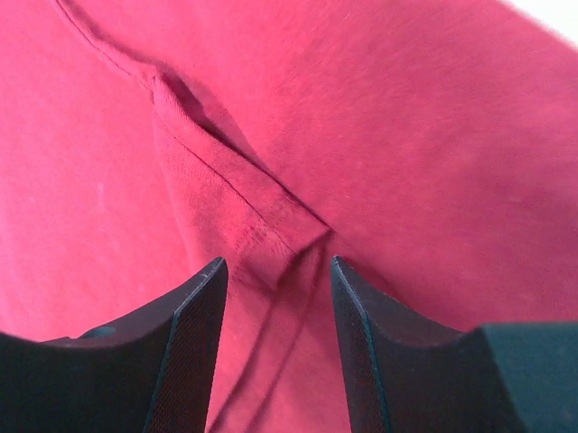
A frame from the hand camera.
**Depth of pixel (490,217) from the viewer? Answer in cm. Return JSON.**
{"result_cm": 12.4}

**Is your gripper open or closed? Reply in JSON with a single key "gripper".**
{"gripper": "open"}

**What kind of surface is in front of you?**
It is a soft, creased fabric surface that fills nearly the whole view.

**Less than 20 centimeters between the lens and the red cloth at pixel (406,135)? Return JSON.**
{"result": true}

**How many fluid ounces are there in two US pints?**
There are 32 US fluid ounces in two US pints.

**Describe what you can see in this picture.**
Two dark gripper fingers are held apart over a reddish-pink piece of fabric with a fold running across it.

